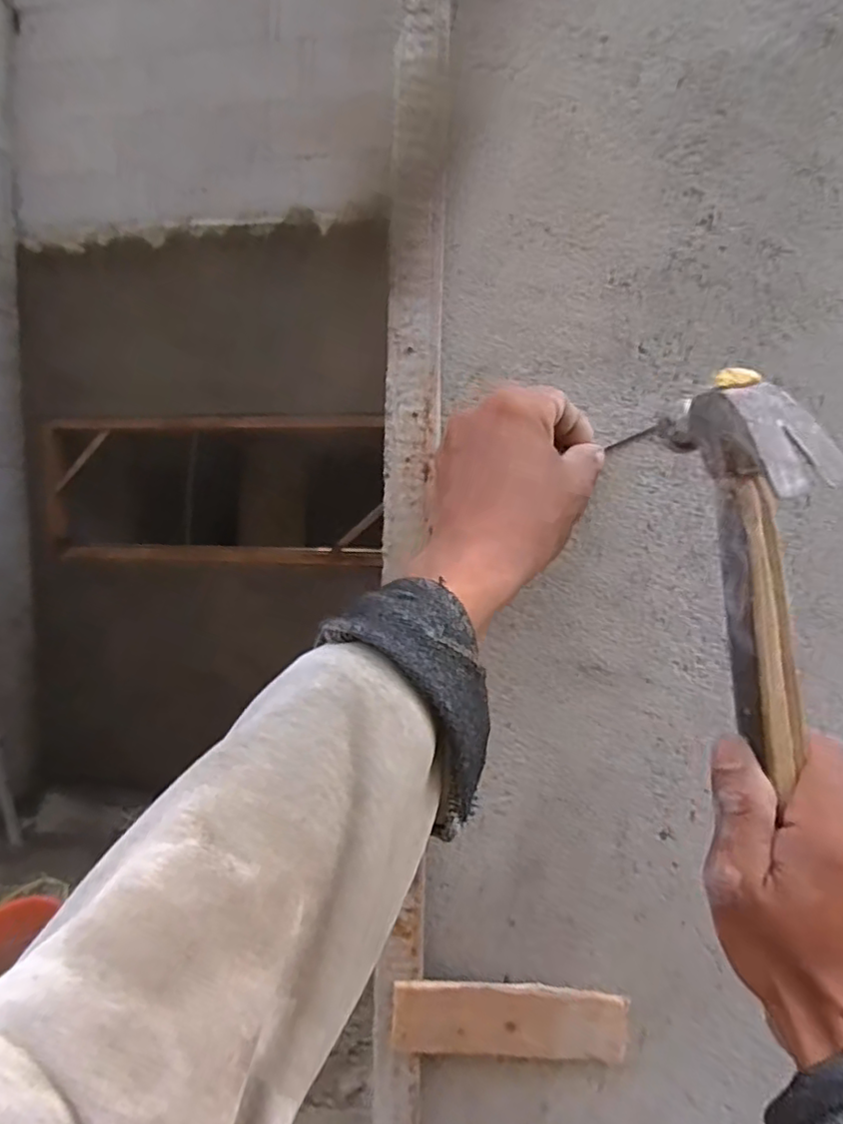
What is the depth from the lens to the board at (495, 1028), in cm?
40.4
